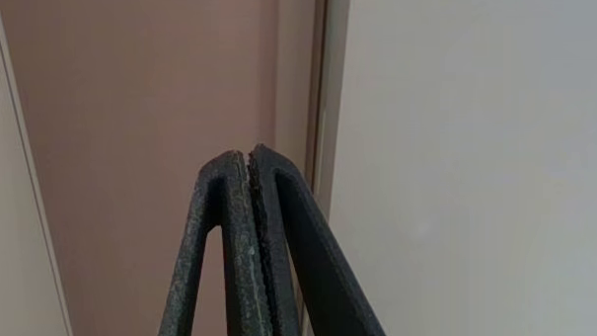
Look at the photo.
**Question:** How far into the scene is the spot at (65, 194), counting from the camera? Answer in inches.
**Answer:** 26.9

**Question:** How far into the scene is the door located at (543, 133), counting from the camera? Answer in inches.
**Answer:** 27.8

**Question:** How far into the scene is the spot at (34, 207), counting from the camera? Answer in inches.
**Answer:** 21.5

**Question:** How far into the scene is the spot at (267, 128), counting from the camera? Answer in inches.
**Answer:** 27.0

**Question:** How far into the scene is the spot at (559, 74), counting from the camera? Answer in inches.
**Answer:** 26.3

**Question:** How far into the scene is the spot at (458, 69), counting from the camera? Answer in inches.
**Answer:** 25.1

